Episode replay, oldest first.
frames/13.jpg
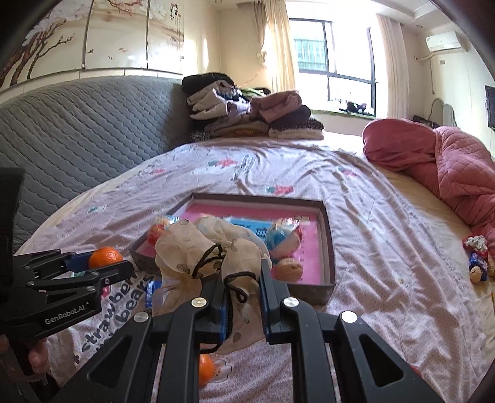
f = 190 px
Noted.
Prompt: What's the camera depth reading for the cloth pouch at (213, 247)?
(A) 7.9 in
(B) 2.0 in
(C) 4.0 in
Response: C

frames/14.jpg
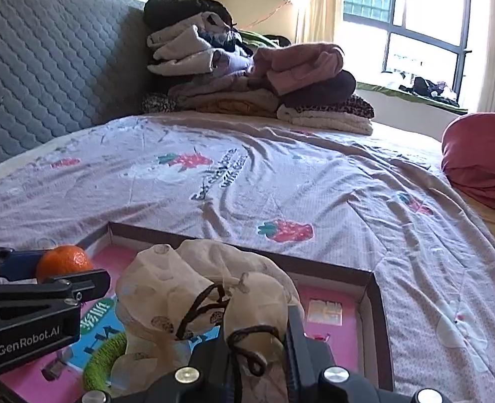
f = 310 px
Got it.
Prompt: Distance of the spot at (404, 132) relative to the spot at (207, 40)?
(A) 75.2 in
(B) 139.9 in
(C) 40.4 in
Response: C

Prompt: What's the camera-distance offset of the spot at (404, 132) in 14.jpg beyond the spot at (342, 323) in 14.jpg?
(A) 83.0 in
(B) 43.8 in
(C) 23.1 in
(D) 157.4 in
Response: B

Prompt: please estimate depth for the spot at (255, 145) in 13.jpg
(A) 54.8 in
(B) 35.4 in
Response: B

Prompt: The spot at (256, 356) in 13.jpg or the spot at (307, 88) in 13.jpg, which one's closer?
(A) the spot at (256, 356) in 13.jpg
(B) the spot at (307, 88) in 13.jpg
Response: A

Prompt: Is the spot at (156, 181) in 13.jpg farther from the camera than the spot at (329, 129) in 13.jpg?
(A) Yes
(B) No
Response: B

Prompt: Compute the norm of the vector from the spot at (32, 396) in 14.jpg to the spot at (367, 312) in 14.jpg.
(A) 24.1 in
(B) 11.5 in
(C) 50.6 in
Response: B

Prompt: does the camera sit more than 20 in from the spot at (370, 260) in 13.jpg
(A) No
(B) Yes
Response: A

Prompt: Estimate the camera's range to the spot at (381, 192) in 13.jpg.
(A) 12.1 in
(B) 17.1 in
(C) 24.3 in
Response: B

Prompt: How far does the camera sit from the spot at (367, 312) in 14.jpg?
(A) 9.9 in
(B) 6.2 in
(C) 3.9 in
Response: A

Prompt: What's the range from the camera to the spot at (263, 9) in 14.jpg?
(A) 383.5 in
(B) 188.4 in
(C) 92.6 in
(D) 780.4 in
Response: C

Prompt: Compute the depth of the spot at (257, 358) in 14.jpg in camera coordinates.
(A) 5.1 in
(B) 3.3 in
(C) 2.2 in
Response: B

